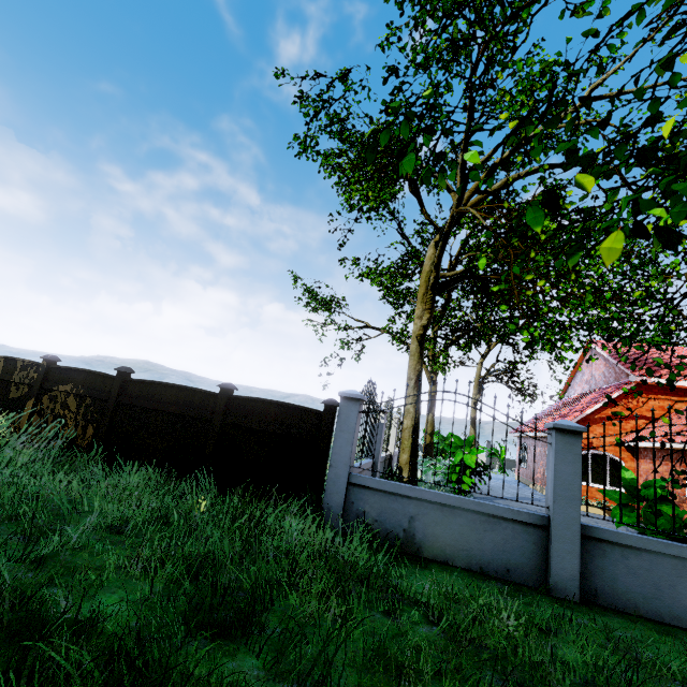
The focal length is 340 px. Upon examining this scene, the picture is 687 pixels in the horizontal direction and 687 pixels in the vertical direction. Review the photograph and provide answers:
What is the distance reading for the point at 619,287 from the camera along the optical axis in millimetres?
3492

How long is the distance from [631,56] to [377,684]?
14262 mm

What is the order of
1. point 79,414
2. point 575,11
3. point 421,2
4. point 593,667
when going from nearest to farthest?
point 593,667, point 421,2, point 575,11, point 79,414

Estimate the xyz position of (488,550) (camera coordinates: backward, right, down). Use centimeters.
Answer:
(-498, 211, 300)

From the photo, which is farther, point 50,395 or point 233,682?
point 50,395

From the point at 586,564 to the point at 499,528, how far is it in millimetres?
1119

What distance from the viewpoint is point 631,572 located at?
4.52 metres

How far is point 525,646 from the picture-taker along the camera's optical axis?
3.08 meters

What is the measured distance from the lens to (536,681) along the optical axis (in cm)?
261

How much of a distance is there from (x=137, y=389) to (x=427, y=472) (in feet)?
35.8

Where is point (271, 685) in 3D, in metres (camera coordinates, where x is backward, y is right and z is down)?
(-2.28, -0.48, 2.27)

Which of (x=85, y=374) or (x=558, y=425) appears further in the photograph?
(x=85, y=374)

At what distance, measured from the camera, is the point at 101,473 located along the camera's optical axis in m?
6.11

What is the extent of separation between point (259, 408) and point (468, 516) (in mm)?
3938

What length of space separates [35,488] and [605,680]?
7.31 m

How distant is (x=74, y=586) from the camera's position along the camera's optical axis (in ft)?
9.53

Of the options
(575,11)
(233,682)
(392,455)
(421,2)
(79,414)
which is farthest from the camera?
(392,455)

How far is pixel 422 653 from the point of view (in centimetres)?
271

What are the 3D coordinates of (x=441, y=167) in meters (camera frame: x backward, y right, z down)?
(-1.56, 0.44, -0.79)

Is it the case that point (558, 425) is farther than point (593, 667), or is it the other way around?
point (558, 425)

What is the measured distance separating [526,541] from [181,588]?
449cm

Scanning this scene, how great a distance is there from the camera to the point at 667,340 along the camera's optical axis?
309 centimetres

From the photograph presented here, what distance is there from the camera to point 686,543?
16.3 feet
